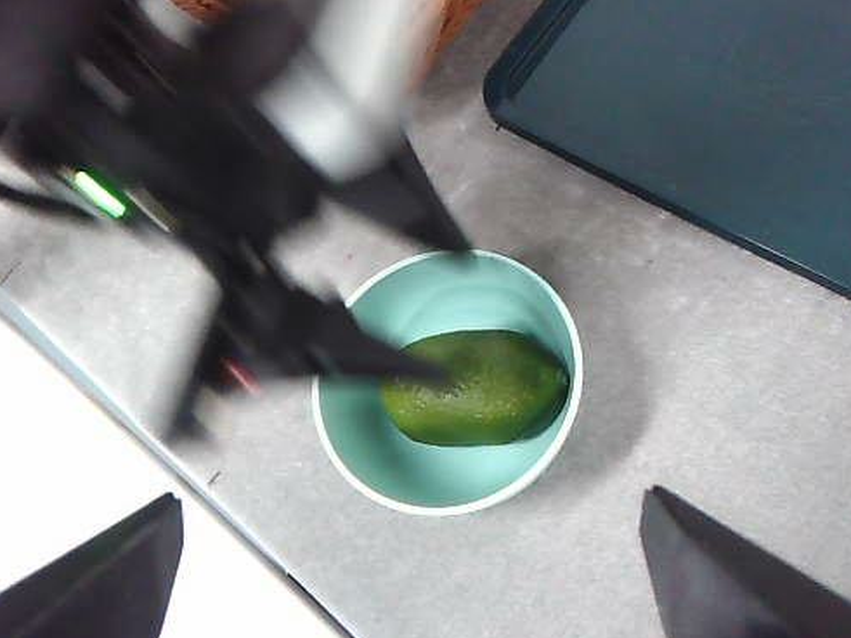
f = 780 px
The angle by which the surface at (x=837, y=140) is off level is 0°.
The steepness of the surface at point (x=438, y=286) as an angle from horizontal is 69°.
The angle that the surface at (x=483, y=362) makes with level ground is 16°.
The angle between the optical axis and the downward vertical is 28°.
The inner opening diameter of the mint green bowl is 11.3 cm.
